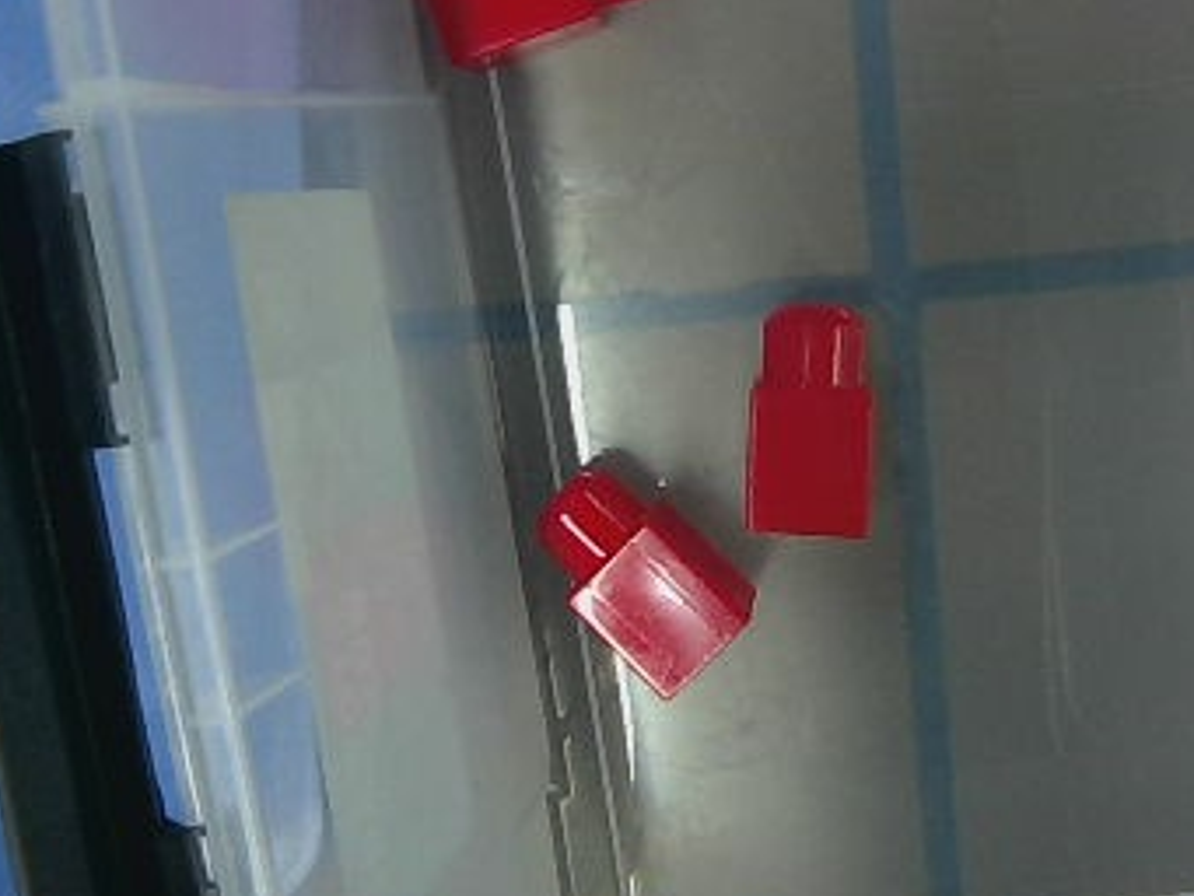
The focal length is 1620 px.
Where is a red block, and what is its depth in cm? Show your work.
Pixel: (807, 407)
Edge pixels: (807, 532), (815, 305)
Apparent size = sqrt((815 - 807)^2 + (532 - 305)^2) = 227 px
Actual size: about 5.7 cm
Distance = focal length * actual size / apparent size = 1620 * 5.7 / 227 = 40.7 cm
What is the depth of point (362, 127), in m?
0.366
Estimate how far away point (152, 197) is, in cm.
26.8
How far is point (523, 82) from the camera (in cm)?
42.3
